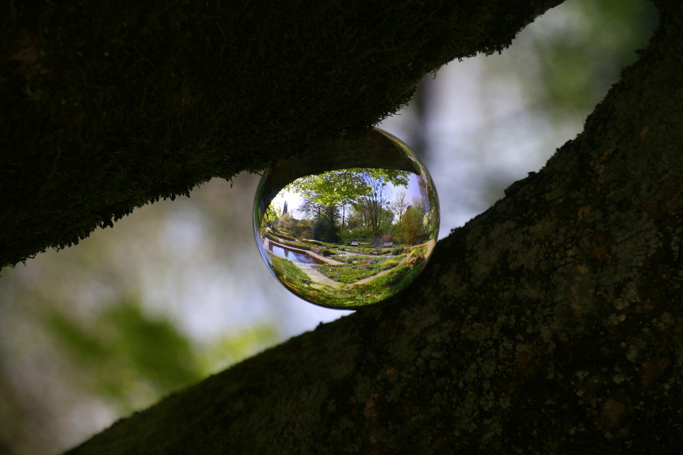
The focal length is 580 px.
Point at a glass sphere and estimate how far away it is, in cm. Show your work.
Position in the image: (347, 220)
Edge pixels: (261, 251), (436, 190)
Size in pixels = √((436 − 261)² + (251 − 190)²) = 185 px
Physical size ≈ 8.0 cm
Depth = focal length × physical size / size in pixels = 580 × 8.0 / 185 = 25.1 cm
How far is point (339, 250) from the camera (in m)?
0.247
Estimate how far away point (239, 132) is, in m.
0.226
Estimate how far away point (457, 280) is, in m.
0.262
